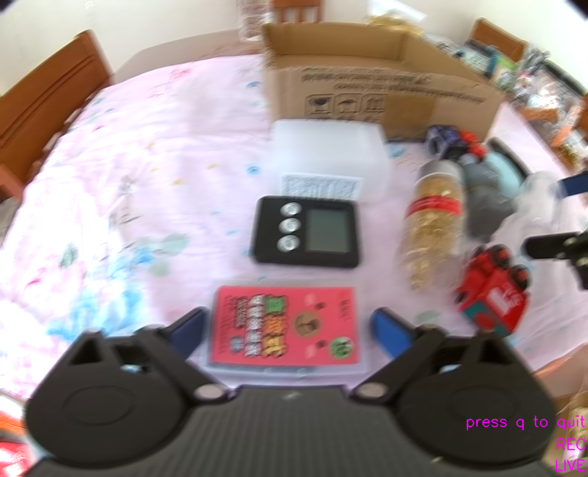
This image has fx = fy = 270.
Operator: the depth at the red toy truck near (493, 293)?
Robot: Around 5.2 inches.
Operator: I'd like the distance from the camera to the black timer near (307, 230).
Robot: Around 6.9 inches.
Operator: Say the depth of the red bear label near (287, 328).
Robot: Around 5.4 inches.
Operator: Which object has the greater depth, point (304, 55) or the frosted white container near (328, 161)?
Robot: Point (304, 55).
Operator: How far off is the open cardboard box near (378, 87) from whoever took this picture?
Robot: Around 7.5 inches.
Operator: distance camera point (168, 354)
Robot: Around 2.9 inches.
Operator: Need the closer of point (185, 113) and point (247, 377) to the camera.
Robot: Point (247, 377).
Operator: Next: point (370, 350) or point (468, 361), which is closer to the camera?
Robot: Point (468, 361).
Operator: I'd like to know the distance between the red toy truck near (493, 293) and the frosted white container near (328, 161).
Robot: Around 5.3 inches.
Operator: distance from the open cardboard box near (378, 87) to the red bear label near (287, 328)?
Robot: Around 7.7 inches.
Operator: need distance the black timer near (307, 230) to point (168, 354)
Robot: Around 4.8 inches.
